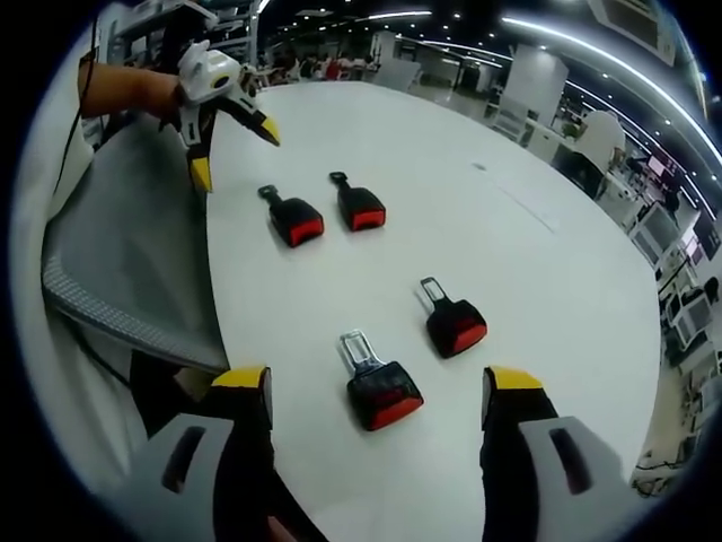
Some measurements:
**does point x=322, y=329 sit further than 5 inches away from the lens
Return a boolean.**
True

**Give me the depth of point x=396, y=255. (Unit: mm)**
309

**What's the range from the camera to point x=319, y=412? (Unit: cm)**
17.6

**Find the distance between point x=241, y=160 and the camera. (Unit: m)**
0.435

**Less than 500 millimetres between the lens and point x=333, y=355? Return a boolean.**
True

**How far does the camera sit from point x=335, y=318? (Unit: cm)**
23.8

